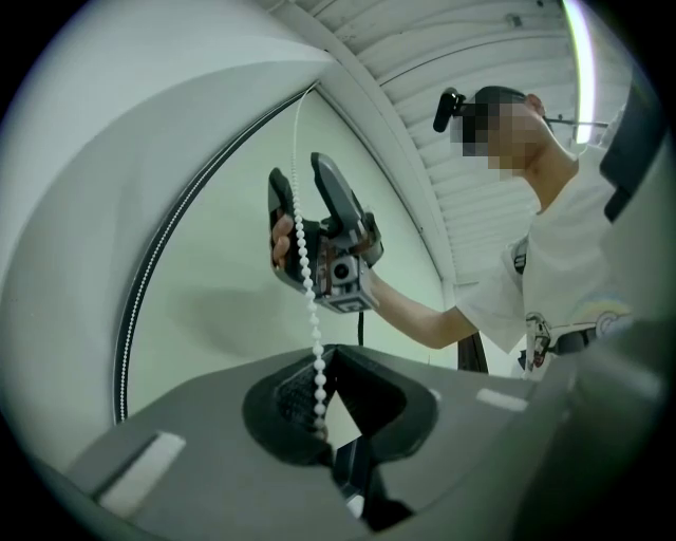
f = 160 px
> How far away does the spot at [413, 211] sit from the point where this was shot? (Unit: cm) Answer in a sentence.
The depth of the spot at [413, 211] is 141.3 centimeters.
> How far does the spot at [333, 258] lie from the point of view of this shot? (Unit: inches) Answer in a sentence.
The distance between the lens and the spot at [333, 258] is 7.8 inches.
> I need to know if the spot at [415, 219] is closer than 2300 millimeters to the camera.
yes
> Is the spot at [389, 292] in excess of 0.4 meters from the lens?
no
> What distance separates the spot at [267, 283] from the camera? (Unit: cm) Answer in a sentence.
From where the picture was taken, the spot at [267, 283] is about 28.8 centimeters away.
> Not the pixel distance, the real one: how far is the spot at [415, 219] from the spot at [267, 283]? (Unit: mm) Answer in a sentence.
The spot at [415, 219] and the spot at [267, 283] are 1612 millimeters apart.
